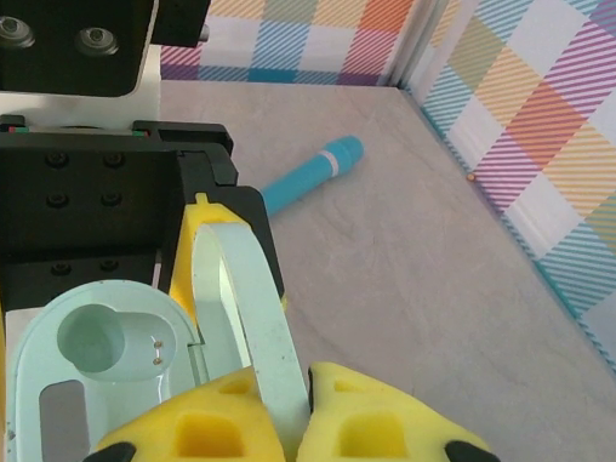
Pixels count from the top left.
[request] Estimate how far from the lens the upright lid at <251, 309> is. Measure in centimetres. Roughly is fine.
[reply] ~8 cm
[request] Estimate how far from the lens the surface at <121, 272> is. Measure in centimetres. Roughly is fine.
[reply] ~17 cm
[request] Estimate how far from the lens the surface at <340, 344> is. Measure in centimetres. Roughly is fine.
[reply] ~49 cm
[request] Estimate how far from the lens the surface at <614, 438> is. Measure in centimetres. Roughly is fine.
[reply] ~51 cm
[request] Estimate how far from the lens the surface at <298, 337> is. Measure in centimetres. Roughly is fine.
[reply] ~48 cm
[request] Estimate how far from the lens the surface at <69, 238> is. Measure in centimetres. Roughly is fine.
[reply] ~15 cm
